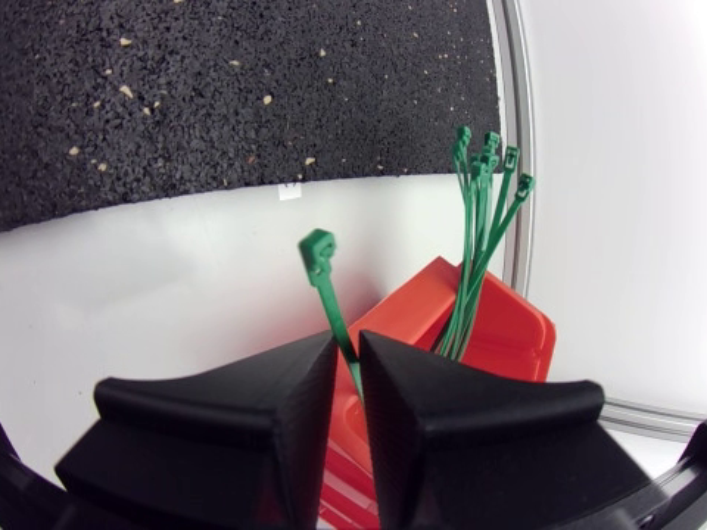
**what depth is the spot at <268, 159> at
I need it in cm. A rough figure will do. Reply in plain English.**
Maybe 14 cm.

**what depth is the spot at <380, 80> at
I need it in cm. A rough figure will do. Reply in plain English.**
Maybe 19 cm.

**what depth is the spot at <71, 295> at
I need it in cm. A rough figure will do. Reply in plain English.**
Maybe 9 cm.

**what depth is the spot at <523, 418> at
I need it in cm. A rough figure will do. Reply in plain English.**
Maybe 4 cm.

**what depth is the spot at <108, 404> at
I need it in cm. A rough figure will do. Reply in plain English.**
Maybe 4 cm.

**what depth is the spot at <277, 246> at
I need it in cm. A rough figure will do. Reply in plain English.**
Maybe 17 cm.

